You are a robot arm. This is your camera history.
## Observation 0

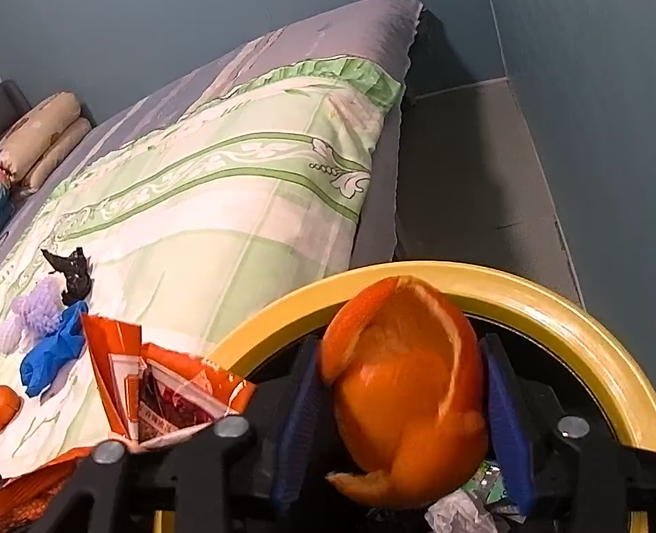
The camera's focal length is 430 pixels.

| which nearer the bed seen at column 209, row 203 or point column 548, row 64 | The bed seen at column 209, row 203 |
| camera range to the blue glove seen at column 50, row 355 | 379 mm |
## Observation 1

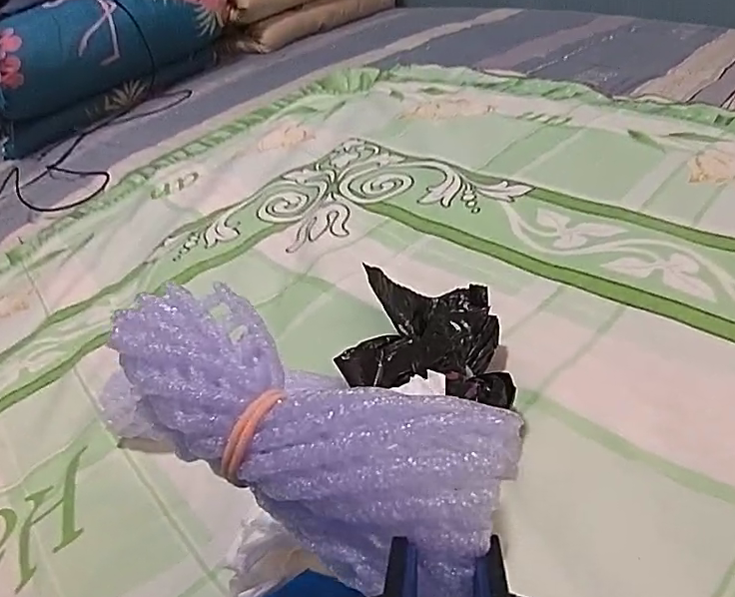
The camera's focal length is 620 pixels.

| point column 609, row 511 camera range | 228 mm |
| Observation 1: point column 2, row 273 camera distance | 624 mm |
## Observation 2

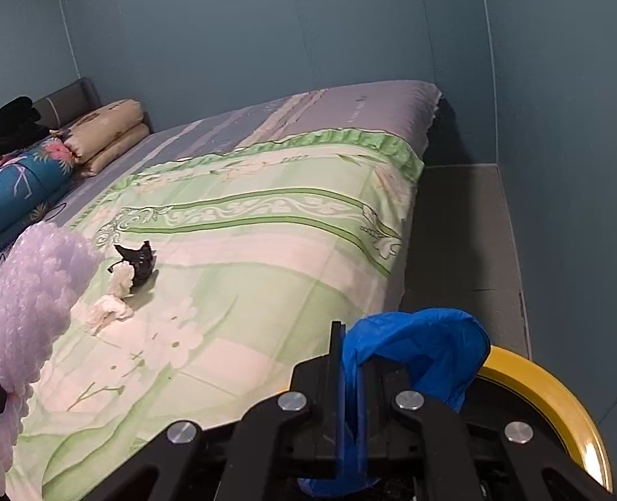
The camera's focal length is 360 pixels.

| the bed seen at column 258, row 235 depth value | 515 mm |
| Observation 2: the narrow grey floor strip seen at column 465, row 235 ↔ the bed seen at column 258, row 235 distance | 929 mm |
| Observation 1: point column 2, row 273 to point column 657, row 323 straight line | 665 mm |
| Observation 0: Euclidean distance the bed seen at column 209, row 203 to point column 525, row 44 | 820 mm |
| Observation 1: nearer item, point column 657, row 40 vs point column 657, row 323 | Point column 657, row 323 |
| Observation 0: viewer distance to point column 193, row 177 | 537 mm |
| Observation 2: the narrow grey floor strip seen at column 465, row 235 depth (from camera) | 1189 mm |
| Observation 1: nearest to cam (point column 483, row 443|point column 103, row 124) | Point column 483, row 443 |
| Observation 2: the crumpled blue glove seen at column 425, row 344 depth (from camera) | 106 mm |
